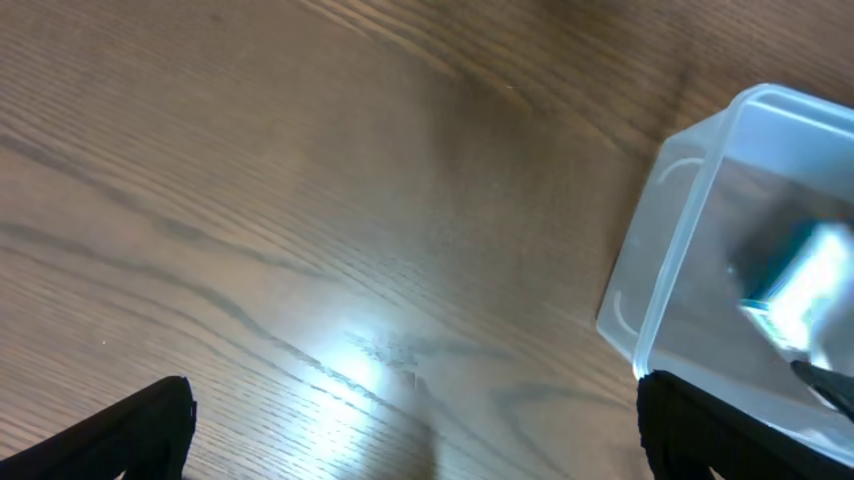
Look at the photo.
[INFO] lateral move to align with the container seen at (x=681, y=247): 0.140m to the right
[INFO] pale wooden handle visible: No
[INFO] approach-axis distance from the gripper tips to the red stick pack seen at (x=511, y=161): Red stick pack not found
